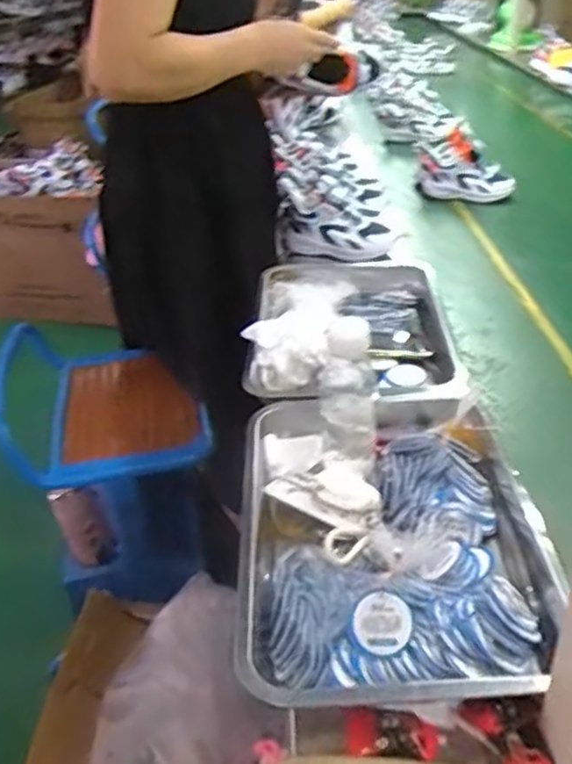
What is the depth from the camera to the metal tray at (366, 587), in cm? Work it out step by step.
Edges: (238, 583), (566, 583)
True size across the view: about 30.2 cm
Size in the image = 566 - 238 = 328 px
Focal length: about 690 px
Depth = focal length * true size / size in the image = 690 * 30.2 / 328 = 63.5 cm
